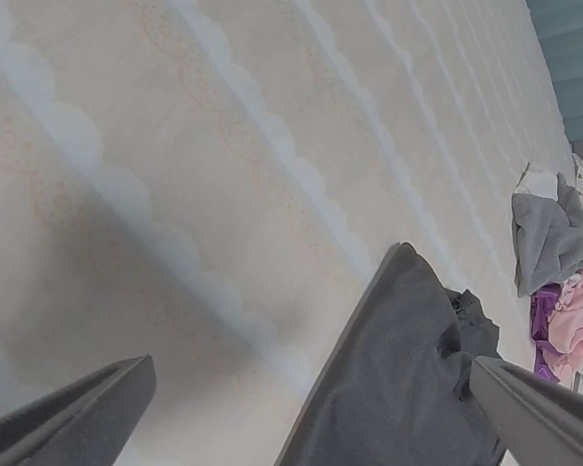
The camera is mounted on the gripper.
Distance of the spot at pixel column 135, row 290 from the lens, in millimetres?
124 millimetres
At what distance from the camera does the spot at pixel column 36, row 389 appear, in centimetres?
9.9 centimetres
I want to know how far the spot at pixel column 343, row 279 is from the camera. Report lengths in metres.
0.199 metres
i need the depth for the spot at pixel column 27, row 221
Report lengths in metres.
0.100 metres
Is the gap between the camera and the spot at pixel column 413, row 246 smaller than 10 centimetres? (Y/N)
N
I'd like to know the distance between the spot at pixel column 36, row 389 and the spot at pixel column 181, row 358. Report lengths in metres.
0.056 metres
